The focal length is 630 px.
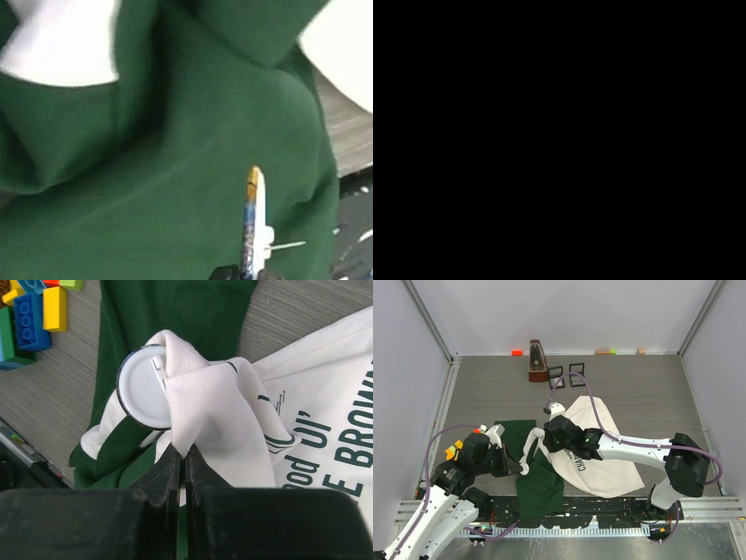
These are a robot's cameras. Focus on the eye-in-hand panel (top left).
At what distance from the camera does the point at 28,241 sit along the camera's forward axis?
25.2cm

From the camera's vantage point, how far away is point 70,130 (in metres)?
0.219

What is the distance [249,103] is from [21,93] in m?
0.096

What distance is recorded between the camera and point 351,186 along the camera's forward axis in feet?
1.177

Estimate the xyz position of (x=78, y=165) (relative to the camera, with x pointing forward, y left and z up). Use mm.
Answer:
(237, 39, -10)

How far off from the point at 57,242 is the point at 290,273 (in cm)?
12.5

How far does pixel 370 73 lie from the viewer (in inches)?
13.36

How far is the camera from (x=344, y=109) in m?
0.340

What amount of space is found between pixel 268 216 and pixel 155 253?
2.27 inches

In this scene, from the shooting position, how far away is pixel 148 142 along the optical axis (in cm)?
25.1

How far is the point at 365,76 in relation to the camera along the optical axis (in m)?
0.338

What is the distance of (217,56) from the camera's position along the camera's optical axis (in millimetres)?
250

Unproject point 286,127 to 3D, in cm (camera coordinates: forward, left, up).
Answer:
(27.7, -4.5, 0.5)

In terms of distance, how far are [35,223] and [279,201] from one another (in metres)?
0.112

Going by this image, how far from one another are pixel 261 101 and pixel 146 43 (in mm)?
60

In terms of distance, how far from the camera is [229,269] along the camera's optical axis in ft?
0.456

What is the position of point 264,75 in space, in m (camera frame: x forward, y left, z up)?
(0.262, -0.033, 0.026)
